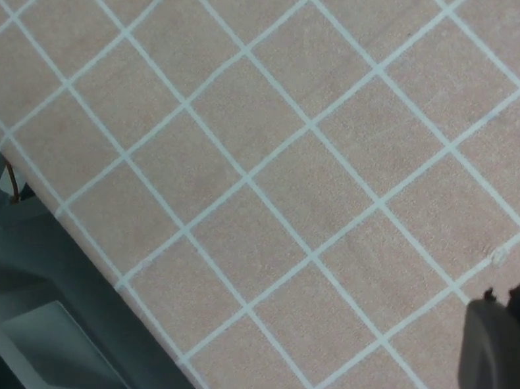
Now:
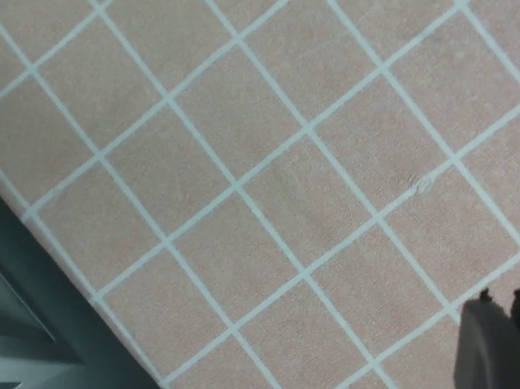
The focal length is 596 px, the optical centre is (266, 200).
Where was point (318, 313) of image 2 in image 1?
[395, 382]
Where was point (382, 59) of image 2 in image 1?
[449, 139]
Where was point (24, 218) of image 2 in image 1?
[116, 286]
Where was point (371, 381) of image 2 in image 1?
out of view
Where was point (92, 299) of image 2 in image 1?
[179, 361]
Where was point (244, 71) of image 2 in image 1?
[318, 151]
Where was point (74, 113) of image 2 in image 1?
[162, 193]
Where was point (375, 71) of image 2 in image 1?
[443, 150]
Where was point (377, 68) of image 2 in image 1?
[445, 147]
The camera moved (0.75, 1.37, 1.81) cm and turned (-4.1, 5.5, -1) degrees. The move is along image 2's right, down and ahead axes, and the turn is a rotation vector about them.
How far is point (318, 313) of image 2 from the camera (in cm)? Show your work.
Same point in image 1: (395, 382)
Lens distortion: small
Without the rotation = (395, 382) rotated by (4.1, -5.5, 1) degrees = (332, 335)
Shift in y = 335 - 313 = 22 px
Pixels from centre = 335 - 200 = 135 px
Depth = (focal length * move down - pixels from centre * move ahead) / shift = (596 * 1.37 - 135 * 1.81) / 22 = (816.52 - 244.35) / 22 = 572.17 / 22 = 26.0 cm
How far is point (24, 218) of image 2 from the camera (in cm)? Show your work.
Same point in image 1: (116, 286)
Lens distortion: small
Without the rotation = (116, 286) rotated by (4.1, -5.5, 1) degrees = (54, 242)
Shift in x = 54 - 24 = 30 px
Pixels from centre = 54 - 266 = -212 px
Depth = (focal length * move right - pixels from centre * move ahead) / shift = (596 * 0.75 - (-212) * 1.81) / 30 = (447 - (-383.72)) / 30 = 830.72 / 30 = 27.7 cm
